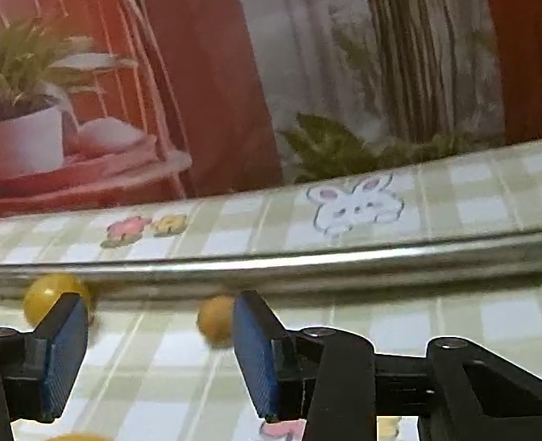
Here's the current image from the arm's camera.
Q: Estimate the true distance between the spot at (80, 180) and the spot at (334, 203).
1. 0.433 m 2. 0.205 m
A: 1.
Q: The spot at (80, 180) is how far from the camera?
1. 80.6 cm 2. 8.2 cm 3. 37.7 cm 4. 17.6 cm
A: 1.
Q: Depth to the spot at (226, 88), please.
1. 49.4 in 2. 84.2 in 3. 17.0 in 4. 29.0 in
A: 4.
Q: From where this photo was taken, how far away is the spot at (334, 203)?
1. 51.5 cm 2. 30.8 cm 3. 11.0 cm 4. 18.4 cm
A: 1.
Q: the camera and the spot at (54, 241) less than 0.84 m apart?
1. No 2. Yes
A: 2.
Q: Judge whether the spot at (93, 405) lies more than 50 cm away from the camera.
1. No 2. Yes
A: 1.
